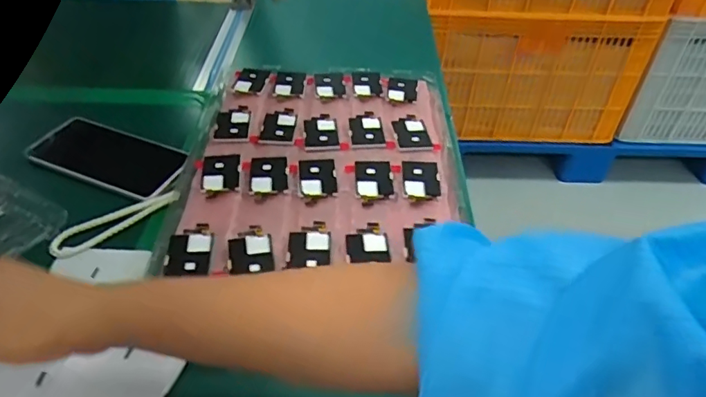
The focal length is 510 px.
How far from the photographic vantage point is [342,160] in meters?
0.486

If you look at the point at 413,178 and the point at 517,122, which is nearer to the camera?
the point at 413,178

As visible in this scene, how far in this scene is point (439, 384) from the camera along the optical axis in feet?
0.854

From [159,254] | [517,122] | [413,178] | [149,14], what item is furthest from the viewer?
[517,122]

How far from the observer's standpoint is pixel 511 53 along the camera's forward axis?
129.1 centimetres

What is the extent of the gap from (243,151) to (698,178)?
171.9 cm

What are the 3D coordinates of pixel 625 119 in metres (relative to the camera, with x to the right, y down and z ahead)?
(0.808, -0.235, 1.524)

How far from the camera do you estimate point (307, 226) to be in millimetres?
421

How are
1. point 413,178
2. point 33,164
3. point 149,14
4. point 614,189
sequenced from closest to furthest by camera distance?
point 413,178 → point 33,164 → point 149,14 → point 614,189

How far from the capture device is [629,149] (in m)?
1.576

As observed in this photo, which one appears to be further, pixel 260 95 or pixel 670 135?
pixel 670 135

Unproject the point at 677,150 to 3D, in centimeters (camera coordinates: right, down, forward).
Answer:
(99.7, -14.8, 158.0)

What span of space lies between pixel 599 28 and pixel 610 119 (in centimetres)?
33.4

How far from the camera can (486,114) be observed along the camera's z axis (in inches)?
55.23

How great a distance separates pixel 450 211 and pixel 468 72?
989mm

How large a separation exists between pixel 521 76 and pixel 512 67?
51 mm

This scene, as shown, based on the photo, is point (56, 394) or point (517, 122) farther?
point (517, 122)

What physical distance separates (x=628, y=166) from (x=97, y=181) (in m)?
1.587

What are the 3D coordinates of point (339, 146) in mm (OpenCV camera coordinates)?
(-13, -50, 493)

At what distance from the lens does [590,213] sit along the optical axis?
166.1 cm

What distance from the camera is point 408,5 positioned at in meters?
0.792

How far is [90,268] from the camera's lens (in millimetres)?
436

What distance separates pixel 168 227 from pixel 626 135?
59.49 inches
